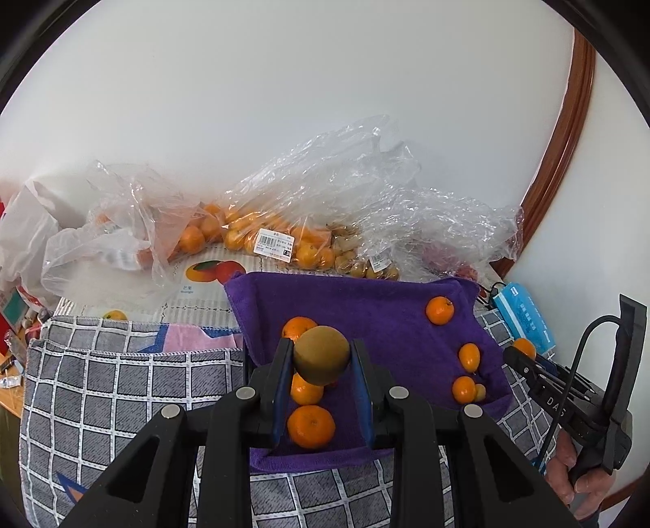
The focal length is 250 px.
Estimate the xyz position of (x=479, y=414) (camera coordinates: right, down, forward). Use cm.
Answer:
(5.0, 4.1, 5.9)

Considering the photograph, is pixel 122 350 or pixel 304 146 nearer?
pixel 122 350

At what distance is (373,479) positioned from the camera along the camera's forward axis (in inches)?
6.98

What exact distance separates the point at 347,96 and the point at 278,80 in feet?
0.351

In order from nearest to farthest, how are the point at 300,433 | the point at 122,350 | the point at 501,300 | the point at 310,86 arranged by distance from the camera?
1. the point at 300,433
2. the point at 122,350
3. the point at 310,86
4. the point at 501,300

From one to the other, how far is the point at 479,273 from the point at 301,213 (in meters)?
0.390

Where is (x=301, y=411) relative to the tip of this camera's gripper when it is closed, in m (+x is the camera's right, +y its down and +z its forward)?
(-0.016, 0.073, 0.060)

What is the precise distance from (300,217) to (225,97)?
221 millimetres

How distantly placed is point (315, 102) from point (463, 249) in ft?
1.054

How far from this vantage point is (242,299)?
9.90 inches

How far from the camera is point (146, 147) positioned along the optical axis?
282 mm

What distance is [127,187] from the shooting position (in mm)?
164

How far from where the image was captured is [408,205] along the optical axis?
0.338 m

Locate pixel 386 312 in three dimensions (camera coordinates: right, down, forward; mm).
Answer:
(91, 41, 336)

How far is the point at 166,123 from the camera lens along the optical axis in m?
0.267

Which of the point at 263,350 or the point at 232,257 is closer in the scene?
the point at 263,350

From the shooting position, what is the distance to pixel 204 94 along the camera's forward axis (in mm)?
256

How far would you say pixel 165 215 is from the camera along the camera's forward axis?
20.5cm

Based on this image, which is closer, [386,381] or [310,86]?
[386,381]

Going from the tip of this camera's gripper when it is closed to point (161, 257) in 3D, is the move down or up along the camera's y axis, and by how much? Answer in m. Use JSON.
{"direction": "up", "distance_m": 0.061}

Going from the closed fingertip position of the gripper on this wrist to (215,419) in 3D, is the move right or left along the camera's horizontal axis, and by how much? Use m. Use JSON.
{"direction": "left", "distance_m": 0.031}

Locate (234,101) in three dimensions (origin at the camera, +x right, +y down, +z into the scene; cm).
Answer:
(-12.5, -26.2, 27.6)

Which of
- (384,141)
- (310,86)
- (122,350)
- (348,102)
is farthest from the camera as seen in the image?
(384,141)

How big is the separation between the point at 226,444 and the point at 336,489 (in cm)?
18.4

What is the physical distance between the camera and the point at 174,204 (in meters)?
0.230

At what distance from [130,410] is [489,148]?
2.332 feet

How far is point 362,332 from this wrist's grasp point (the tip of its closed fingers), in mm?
181
